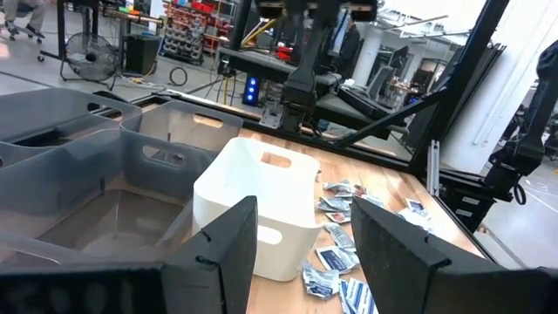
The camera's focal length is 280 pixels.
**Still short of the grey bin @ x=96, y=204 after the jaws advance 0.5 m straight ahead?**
No

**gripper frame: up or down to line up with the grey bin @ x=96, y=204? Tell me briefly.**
Move the gripper down.

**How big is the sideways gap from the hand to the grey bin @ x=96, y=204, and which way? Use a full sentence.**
The TCP must translate sideways to align with the grey bin @ x=96, y=204, by 0.254 m to the left.

